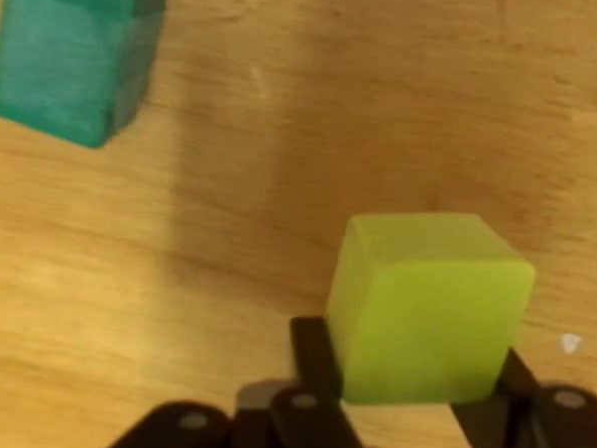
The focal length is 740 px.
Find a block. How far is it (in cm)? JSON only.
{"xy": [433, 282], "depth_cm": 13.5}
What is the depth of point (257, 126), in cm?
20.7
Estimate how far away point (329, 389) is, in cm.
13.5
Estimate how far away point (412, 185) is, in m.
0.211
